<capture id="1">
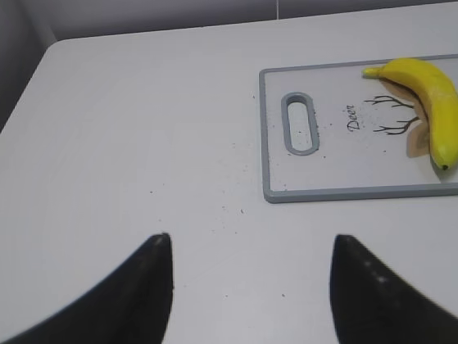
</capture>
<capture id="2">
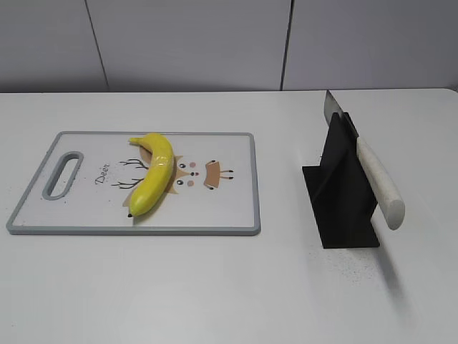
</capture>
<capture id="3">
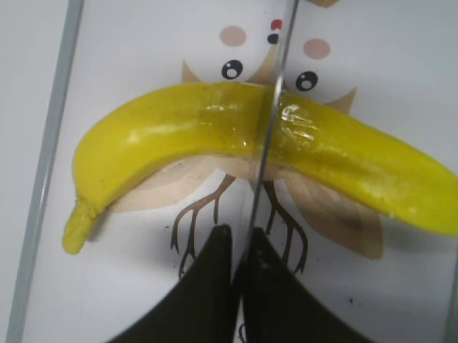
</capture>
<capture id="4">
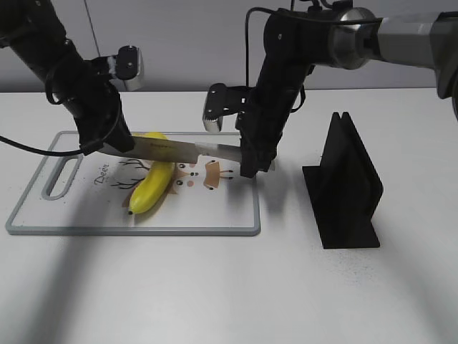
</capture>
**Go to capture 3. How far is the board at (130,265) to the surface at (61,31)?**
4.5 in.

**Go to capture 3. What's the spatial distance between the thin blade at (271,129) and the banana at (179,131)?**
1.4 in.

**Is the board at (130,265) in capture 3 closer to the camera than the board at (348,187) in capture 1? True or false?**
True.

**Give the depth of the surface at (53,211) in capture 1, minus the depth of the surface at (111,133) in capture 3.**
12.6 in.

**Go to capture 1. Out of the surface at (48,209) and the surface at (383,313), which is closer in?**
The surface at (383,313).

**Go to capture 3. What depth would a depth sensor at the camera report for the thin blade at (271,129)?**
5.2 in.

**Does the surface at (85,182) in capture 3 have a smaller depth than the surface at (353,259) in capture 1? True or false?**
False.

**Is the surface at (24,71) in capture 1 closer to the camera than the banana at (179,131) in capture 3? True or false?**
False.

